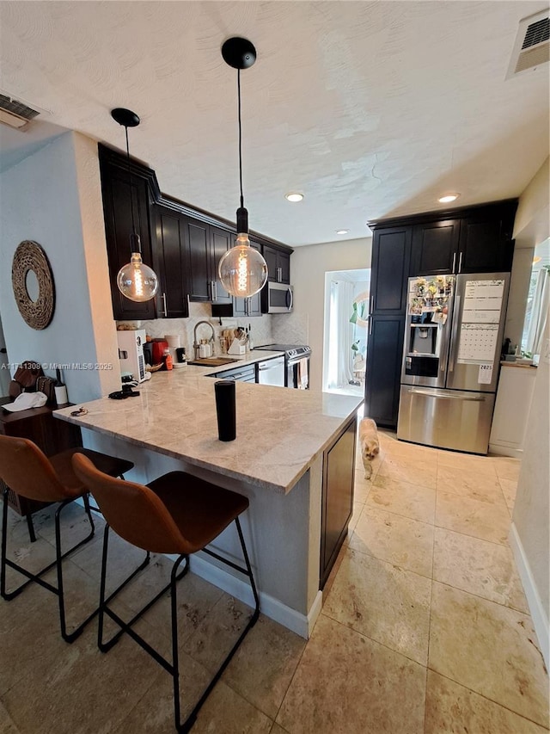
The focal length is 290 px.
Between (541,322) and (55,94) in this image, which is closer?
(55,94)

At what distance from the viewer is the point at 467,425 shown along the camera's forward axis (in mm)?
2992

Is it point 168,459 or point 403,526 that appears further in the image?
point 403,526

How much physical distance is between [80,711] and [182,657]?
38 centimetres

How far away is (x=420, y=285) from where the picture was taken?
10.0ft

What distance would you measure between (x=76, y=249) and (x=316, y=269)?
344cm

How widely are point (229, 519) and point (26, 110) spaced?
226 cm

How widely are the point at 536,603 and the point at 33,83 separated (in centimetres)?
342

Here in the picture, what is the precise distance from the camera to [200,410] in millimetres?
1625

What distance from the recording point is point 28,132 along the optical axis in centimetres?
167

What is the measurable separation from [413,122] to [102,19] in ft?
4.90

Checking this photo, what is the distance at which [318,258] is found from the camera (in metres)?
4.50

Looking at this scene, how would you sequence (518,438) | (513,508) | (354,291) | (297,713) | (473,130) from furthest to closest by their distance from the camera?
(354,291) > (518,438) > (513,508) > (473,130) > (297,713)

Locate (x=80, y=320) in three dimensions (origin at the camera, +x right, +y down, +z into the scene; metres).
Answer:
(-1.29, -0.31, 1.89)

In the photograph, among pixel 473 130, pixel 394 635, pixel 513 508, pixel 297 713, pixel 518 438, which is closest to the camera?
pixel 297 713

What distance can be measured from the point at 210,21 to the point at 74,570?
2715 millimetres

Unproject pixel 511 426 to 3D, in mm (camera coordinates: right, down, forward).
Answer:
(2424, 607, 2920)

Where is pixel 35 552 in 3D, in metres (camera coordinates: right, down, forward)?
(-1.53, 1.18, 1.82)

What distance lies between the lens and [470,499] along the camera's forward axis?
7.57 feet

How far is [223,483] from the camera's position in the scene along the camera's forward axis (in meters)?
1.43

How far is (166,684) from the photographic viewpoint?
1.16 metres

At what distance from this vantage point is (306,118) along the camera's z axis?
5.02 ft

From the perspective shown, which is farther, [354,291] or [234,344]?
[354,291]
